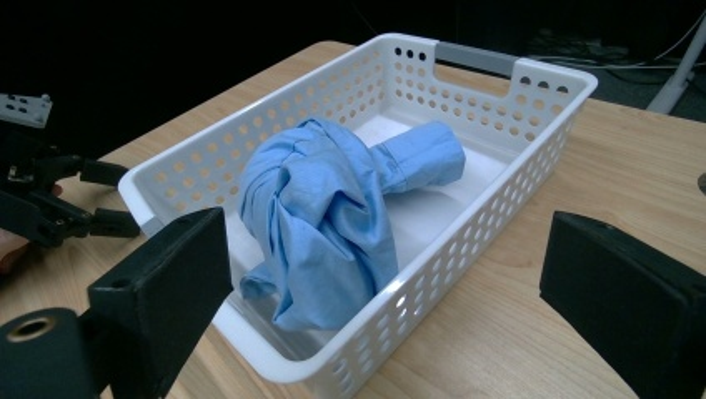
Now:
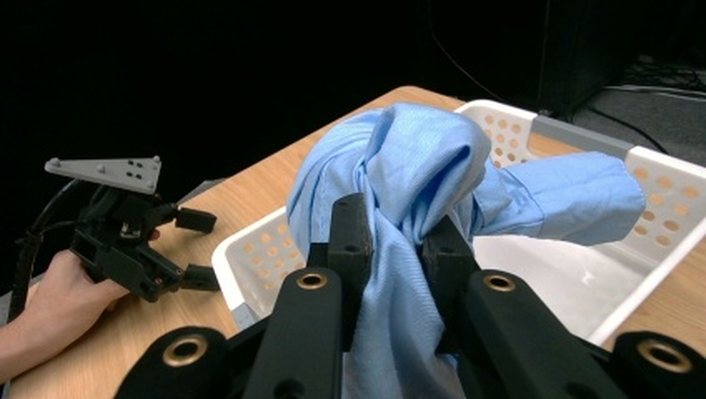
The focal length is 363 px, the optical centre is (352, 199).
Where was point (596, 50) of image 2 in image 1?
[504, 21]
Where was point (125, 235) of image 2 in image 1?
[14, 178]
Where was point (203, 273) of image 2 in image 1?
[115, 216]
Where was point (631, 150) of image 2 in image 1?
[517, 61]
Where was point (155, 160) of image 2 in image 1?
[44, 99]
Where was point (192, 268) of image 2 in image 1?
[101, 211]
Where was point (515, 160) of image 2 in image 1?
[424, 89]
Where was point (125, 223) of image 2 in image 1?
[13, 167]
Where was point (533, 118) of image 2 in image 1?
[436, 44]
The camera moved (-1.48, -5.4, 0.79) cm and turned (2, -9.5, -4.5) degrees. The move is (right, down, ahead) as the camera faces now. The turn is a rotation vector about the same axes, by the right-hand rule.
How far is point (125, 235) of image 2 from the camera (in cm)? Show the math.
Same point in image 1: (14, 178)
Lens distortion: small
Corrected for the turn = (14, 178) rotated by (-2, 9.5, 4.5) degrees = (114, 172)
Parallax in y = 172 − 235 = -63 px
Pixels from centre = 172 − 199 = -27 px
Depth = (focal length × move down − pixels from centre × move ahead) ÷ parallax = (363 × (-5.4) − (-27) × 0.79) ÷ (-63) = (-1960.2 − (-21.33)) ÷ (-63) = -1938.87 ÷ (-63) = 30.8 cm
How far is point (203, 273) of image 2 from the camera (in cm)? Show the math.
Same point in image 1: (115, 216)
Lens distortion: small
Corrected for the turn = (115, 216) rotated by (-2, 9.5, 4.5) degrees = (192, 212)
Parallax in y = 212 − 273 = -61 px
Pixels from centre = 212 − 199 = 13 px
Depth = (focal length × move down − pixels from centre × move ahead) ÷ parallax = (363 × (-5.4) − 13 × 0.79) ÷ (-61) = (-1960.2 − 10.27) ÷ (-61) = -1970.47 ÷ (-61) = 32.3 cm
